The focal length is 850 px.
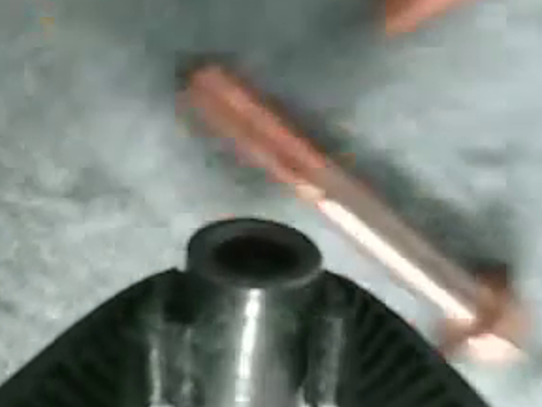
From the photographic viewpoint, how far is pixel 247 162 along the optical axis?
148 mm

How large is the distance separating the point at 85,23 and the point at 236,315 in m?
0.057

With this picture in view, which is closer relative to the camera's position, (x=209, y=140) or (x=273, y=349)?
(x=273, y=349)

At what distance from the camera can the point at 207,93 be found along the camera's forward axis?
13.6 centimetres

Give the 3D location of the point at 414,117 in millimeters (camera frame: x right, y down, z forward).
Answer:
(25, -15, 147)

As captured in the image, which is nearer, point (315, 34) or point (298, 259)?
point (298, 259)

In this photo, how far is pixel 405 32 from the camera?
141mm

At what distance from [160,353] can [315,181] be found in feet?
0.136

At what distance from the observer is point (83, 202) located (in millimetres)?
149

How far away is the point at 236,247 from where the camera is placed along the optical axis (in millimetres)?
123

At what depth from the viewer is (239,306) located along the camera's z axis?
0.111 m

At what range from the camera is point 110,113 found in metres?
0.143

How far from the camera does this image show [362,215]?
0.145 metres

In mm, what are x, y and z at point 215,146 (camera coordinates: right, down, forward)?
(-10, -10, 147)

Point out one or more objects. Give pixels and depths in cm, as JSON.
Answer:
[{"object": "shiny grey sleeve", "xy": [238, 392], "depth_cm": 11.7}]

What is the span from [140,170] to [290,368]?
0.048 metres

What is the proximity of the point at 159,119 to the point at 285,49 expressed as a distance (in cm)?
2.5
